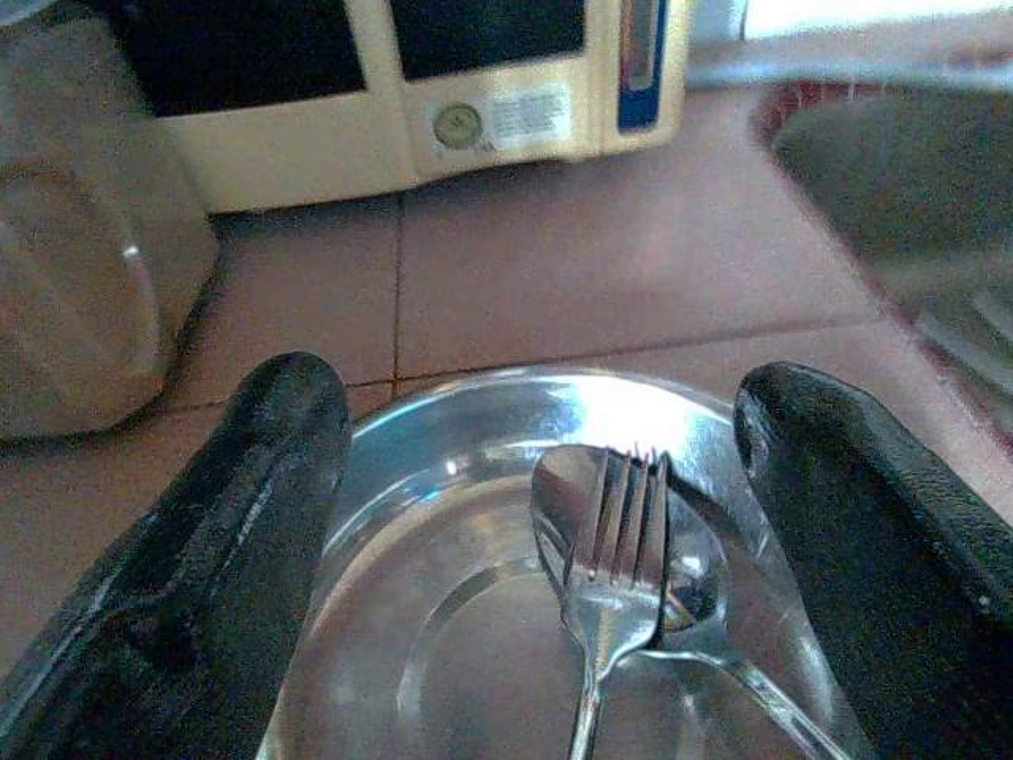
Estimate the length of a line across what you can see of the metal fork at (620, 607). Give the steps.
Real span ~ 2.3 cm
Edges: (563, 602), (659, 612)
Span in pixels = sqrt((659 - 563)**2 + (612 - 602)**2) = 97 px
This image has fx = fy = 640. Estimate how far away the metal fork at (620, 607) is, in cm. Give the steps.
Depth = focal length * real span / span in pixels = 640 * 2.3 / 97 = 15.2 cm
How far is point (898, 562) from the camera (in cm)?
6.6
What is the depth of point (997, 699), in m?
0.055
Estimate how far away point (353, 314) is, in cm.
25.2
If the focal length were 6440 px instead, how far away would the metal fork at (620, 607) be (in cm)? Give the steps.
Depth = focal length * real span / span in pixels = 6440 * 2.3 / 97 = 152.7 cm
